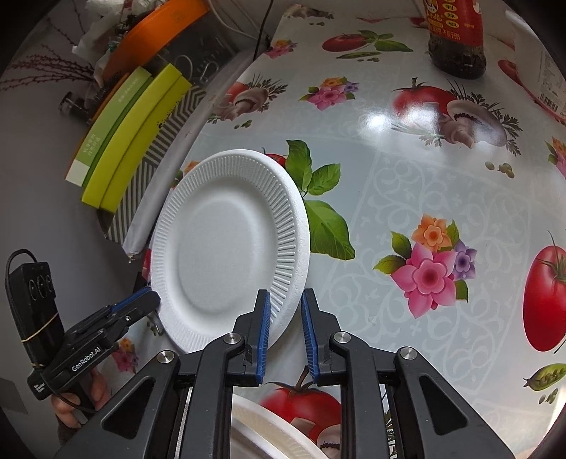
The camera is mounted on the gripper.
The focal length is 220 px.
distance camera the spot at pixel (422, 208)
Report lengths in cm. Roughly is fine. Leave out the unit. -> 11
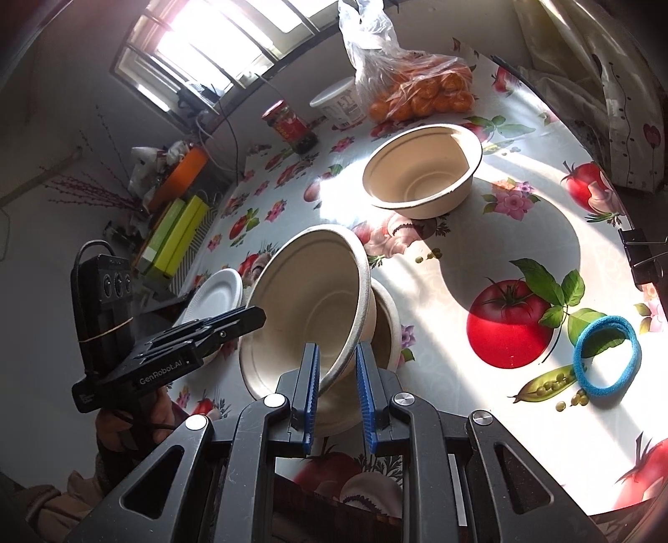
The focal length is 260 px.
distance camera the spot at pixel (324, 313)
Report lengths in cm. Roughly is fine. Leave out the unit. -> 20
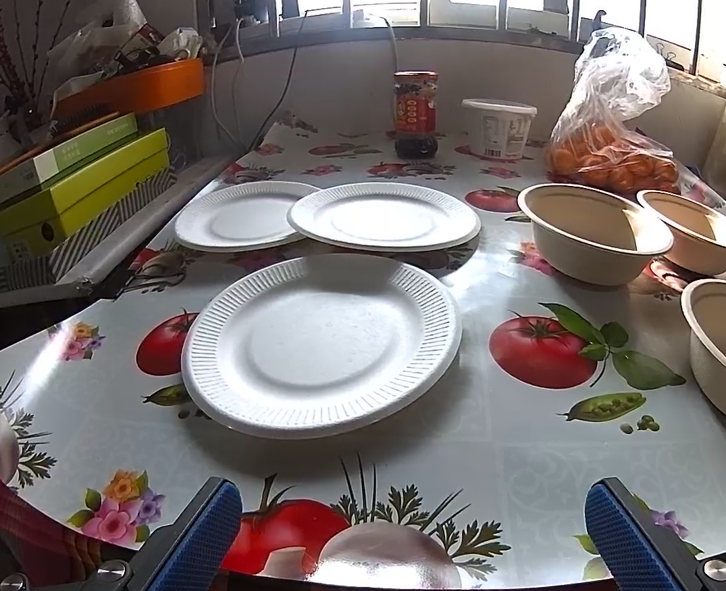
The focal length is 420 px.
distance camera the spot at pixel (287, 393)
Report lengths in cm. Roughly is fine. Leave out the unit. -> 22
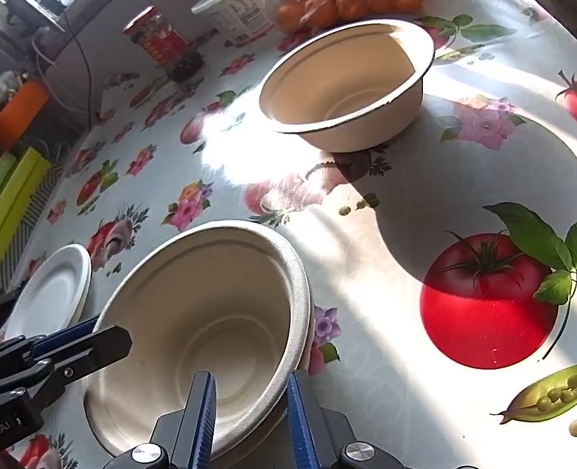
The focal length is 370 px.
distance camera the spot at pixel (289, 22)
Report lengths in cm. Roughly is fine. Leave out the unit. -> 41
